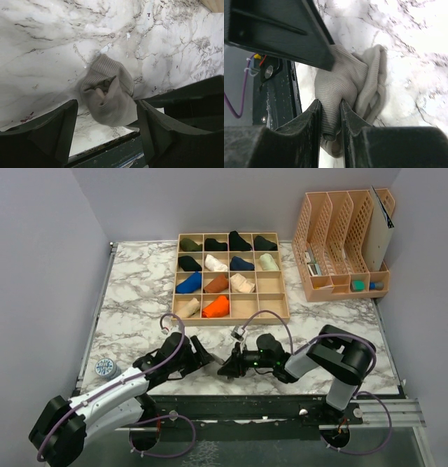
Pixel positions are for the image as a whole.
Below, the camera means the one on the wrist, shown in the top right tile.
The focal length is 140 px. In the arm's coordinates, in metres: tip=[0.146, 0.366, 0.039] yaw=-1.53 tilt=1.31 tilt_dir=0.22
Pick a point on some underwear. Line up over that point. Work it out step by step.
Underwear: pixel (364, 80)
Going straight down, the gripper lands at: (331, 103)
Offset right in the picture ~ 0.035 m
Offset up in the picture ~ 0.023 m
Picture right, in the arm's axes = (cos(yaw), sin(yaw)) = (cos(-1.53), sin(-1.53)) = (0.041, -0.999)
Picture up, in the arm's axes = (-sin(yaw), cos(yaw)) = (0.999, 0.041)
Move = offset right * picture right + offset up * picture up = 0.035 * (0.041, -0.999) + 0.023 * (0.999, 0.041) = (0.024, -0.034) m
New position = tip + move = (0.146, 0.366) + (0.024, -0.034) = (0.170, 0.332) m
Distance to move = sqrt(0.024**2 + (-0.034)**2) = 0.042 m
Lined up before moving (within 0.02 m)? 0.042 >= 0.02, so no
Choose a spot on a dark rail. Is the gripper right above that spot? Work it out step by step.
Dark rail: pixel (276, 101)
Going straight down, the gripper lands at: (331, 103)
Offset right in the picture ~ -0.154 m
Offset up in the picture ~ 0.033 m
Picture right, in the arm's axes = (cos(yaw), sin(yaw)) = (cos(-1.53), sin(-1.53)) = (0.041, -0.999)
Picture up, in the arm's axes = (-sin(yaw), cos(yaw)) = (0.999, 0.041)
Move = offset right * picture right + offset up * picture up = -0.154 * (0.041, -0.999) + 0.033 * (0.999, 0.041) = (0.027, 0.155) m
New position = tip + move = (0.146, 0.366) + (0.027, 0.155) = (0.173, 0.521) m
Distance to move = sqrt(0.027**2 + 0.155**2) = 0.157 m
Lined up (within 0.02 m)? 0.157 >= 0.02, so no
